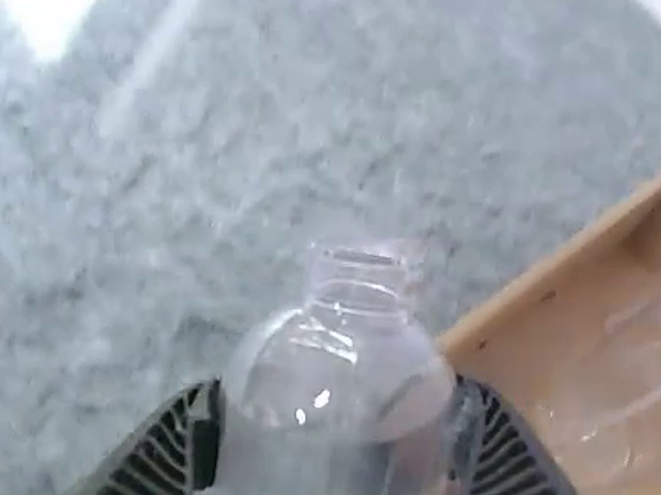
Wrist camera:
point [543, 321]/point [638, 186] farther from lens = Point [638, 186]
camera-to-point [637, 123] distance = 0.35 metres
depth reading for point [2, 261] = 0.23 metres
estimated depth of point [138, 278] = 0.24 metres
